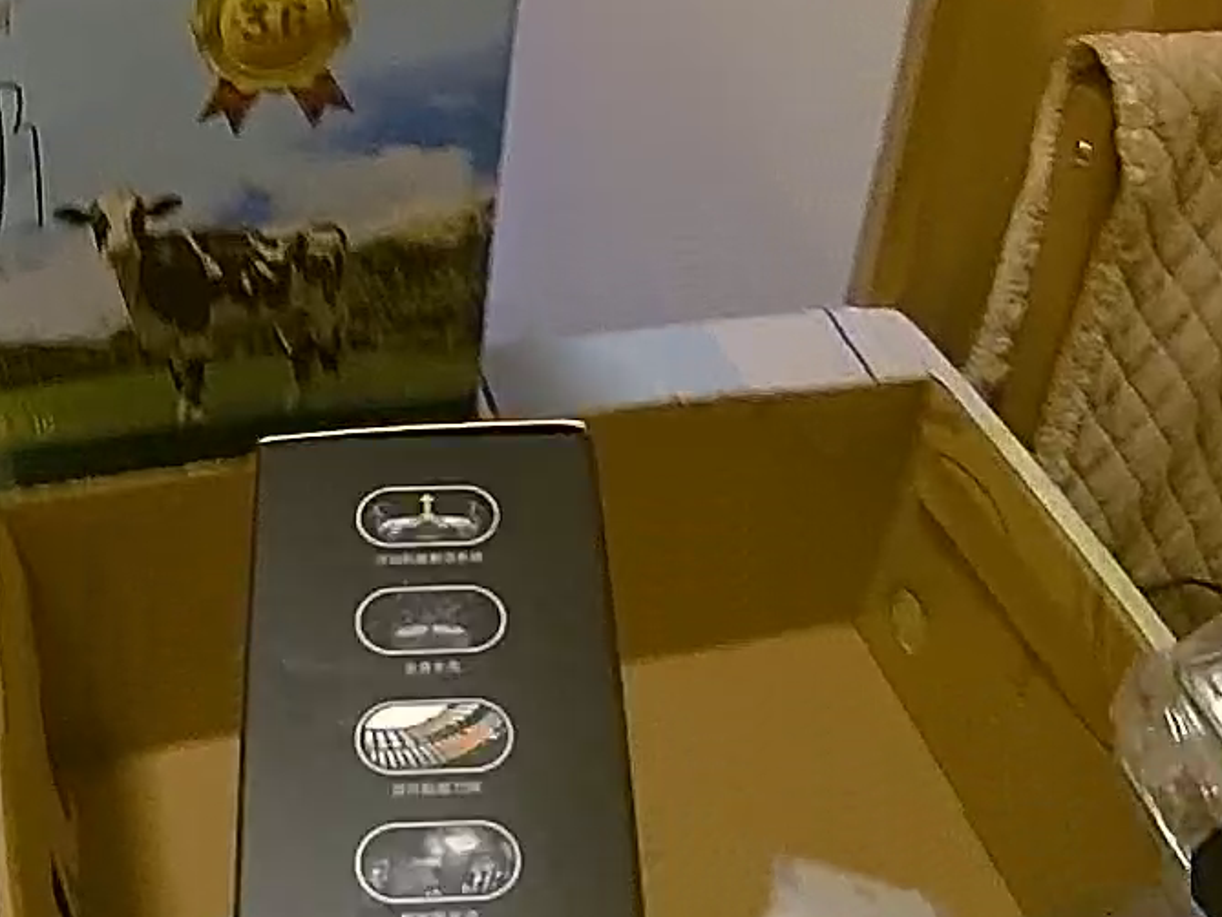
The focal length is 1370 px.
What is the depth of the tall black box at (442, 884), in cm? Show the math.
Actual size: about 4.1 cm
Edges: (240, 884), (638, 884)
Size in the image = 638 - 240 = 398 px
Depth = focal length * actual size / size in the image = 1370 * 4.1 / 398 = 14.1 cm
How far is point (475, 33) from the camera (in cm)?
37.5
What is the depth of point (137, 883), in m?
0.46
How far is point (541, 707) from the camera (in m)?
0.15
